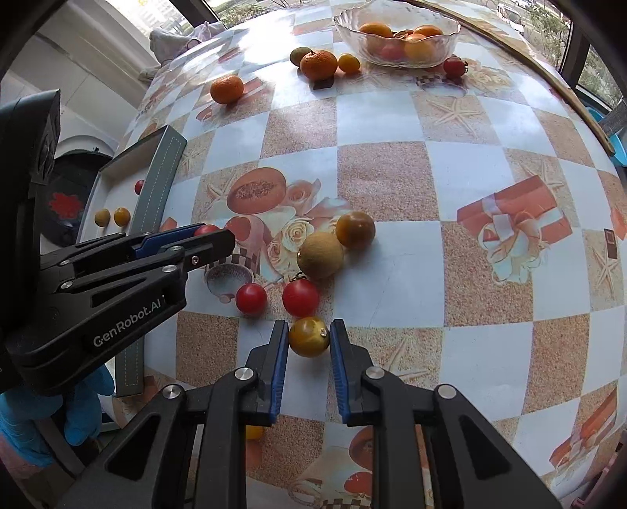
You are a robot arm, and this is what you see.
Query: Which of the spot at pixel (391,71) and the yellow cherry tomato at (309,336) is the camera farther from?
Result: The spot at pixel (391,71), it's more distant.
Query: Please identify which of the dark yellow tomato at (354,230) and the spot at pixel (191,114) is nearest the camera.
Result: The dark yellow tomato at (354,230) is closer.
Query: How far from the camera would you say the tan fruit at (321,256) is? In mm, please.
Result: I'd estimate 126mm.
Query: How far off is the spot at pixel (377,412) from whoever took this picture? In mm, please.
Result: Roughly 61mm from the viewpoint.
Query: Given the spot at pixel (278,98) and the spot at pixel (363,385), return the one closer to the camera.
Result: The spot at pixel (363,385), I think.
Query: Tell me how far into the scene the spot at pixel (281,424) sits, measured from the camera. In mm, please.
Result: I'd estimate 134mm.
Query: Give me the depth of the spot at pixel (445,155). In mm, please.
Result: 135mm.
